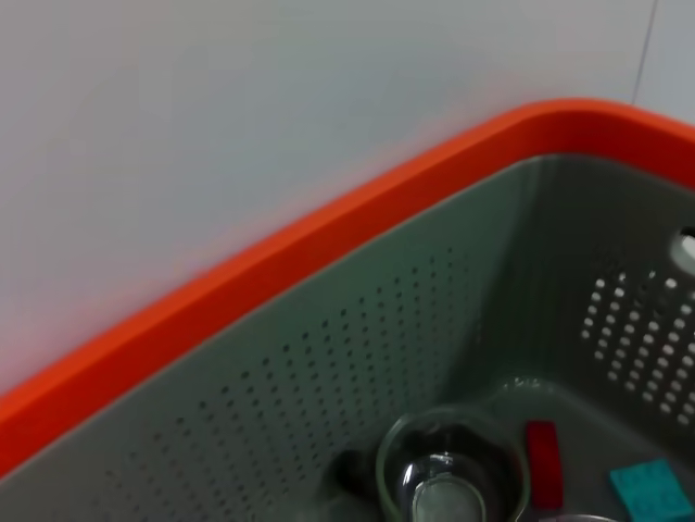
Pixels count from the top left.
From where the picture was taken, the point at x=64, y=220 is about 19.7 cm away.
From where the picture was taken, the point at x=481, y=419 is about 35.7 cm away.
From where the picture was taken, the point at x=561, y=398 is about 39.3 cm away.
